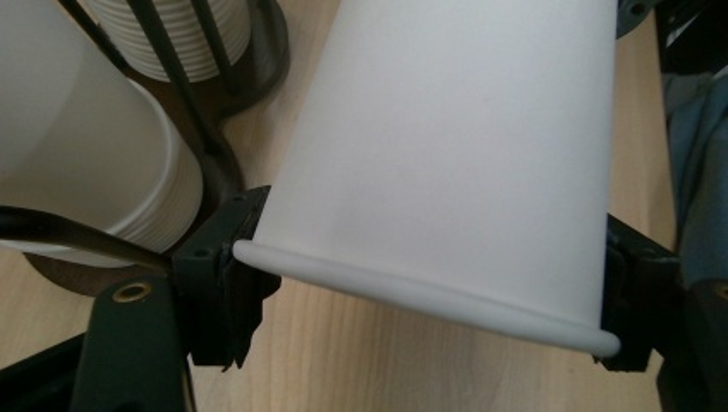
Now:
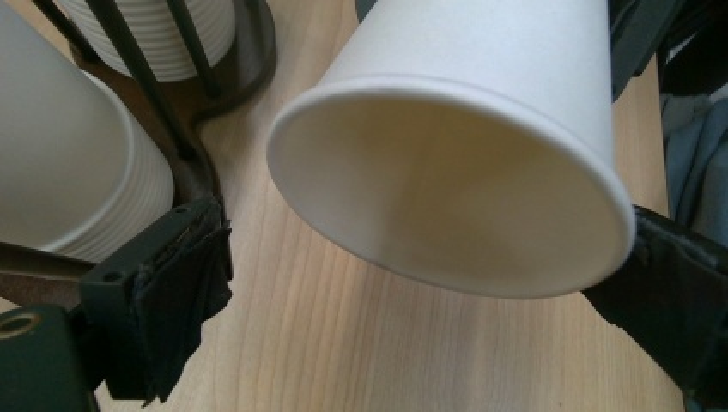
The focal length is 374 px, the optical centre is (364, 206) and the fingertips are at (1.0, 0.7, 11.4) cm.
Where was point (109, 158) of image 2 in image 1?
[152, 153]
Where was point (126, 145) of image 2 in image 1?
[164, 142]
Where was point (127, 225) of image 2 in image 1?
[169, 214]
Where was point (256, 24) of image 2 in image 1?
[269, 24]
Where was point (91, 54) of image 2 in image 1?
[121, 60]
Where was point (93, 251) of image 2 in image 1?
[142, 237]
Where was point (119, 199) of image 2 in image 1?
[161, 190]
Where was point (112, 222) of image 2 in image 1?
[156, 211]
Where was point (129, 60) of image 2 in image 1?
[166, 64]
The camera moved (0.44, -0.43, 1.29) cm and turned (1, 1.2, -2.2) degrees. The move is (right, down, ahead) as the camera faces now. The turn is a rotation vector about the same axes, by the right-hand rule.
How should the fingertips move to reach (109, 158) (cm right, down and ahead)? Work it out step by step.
In image 1: (152, 153)
Lens distortion: small
Corrected for the turn = (152, 153) rotated by (-1, -1.2, 2.2) degrees = (144, 151)
Shift in x = 144 - 109 = 35 px
Pixels from centre = 144 - 364 = -220 px
Depth = (focal length * move right - pixels from centre * move ahead) / shift = (374 * 0.44 - (-220) * 1.29) / 35 = (164.56 - (-283.8)) / 35 = 448.36 / 35 = 12.8 cm
Right of the camera = (x - centre x) * depth / focal length = (109 - 364) * 12.8 / 374 = -8.7 cm
Down from the camera = (y - centre y) * depth / focal length = (158 - 206) * 12.8 / 374 = -1.6 cm
Offset = (right, down, depth) - fingertips = (-8.7, -1.6, 12.8) - (1.0, 0.7, 11.4) = (-9.7, -2.3, 1.4) cm
Would the fingertips close on that exact spot? no
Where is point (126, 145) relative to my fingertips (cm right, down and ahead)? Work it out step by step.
In image 1: (164, 142)
Lens distortion: small
Corrected for the turn = (164, 142) rotated by (-1, -1.2, 2.2) degrees = (157, 140)
Shift in x = 157 - 126 = 31 px
Pixels from centre = 157 - 364 = -207 px
Depth = (focal length * move right - pixels from centre * move ahead) / shift = (374 * 0.44 - (-207) * 1.29) / 31 = (164.56 - (-267.03)) / 31 = 431.59 / 31 = 13.9 cm
Right of the camera = (x - centre x) * depth / focal length = (126 - 364) * 13.9 / 374 = -8.8 cm
Down from the camera = (y - centre y) * depth / focal length = (145 - 206) * 13.9 / 374 = -2.3 cm
Offset = (right, down, depth) - fingertips = (-8.8, -2.3, 13.9) - (1.0, 0.7, 11.4) = (-9.8, -3.0, 2.5) cm
Would the fingertips close on that exact spot? no
